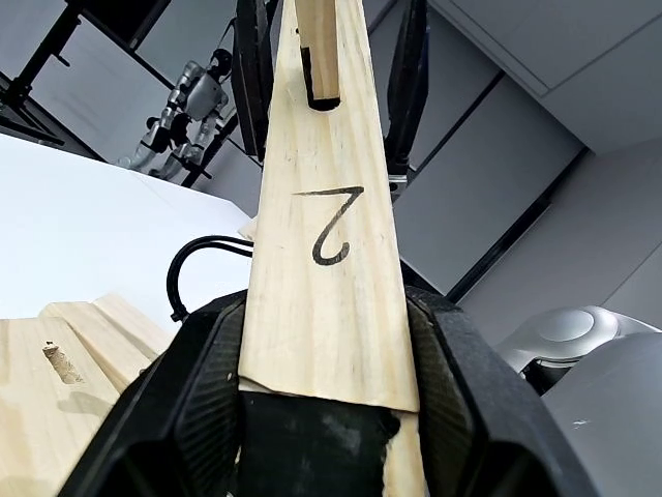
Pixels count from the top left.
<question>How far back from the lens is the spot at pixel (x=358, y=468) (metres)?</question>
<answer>0.065</answer>
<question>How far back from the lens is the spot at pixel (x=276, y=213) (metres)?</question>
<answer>0.100</answer>
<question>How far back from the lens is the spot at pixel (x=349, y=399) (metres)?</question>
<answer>0.069</answer>
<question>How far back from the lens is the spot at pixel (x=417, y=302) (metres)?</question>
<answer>0.082</answer>
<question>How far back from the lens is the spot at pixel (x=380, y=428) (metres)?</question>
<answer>0.068</answer>
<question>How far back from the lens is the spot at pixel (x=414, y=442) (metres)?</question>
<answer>0.067</answer>
